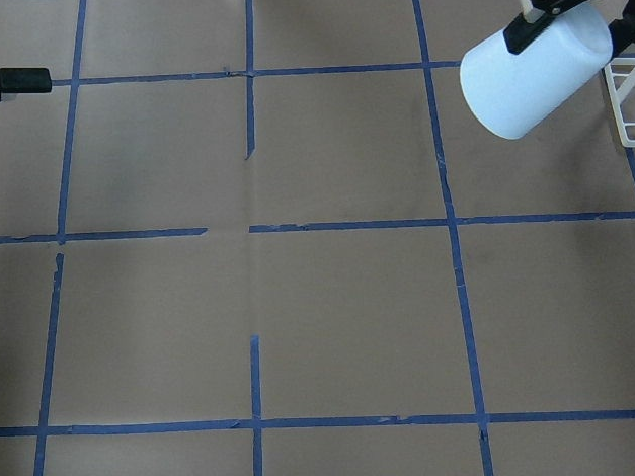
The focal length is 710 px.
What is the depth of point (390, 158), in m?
0.911
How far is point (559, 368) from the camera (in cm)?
79.4
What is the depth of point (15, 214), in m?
0.913
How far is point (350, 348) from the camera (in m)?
0.814
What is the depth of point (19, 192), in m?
0.924
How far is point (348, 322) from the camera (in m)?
0.827
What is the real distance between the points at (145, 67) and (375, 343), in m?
0.497
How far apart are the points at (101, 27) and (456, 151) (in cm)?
53.3
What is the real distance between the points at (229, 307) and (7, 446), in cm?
29.4
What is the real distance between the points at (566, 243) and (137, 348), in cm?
53.0
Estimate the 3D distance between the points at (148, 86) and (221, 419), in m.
0.471
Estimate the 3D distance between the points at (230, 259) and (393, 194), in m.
0.223
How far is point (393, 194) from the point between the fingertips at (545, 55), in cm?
39.6
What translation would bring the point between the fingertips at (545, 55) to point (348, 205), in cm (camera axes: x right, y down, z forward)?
-8.0, 8.8, 38.3
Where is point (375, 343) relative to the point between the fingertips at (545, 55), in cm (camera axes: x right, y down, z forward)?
-6.2, 25.1, 30.8
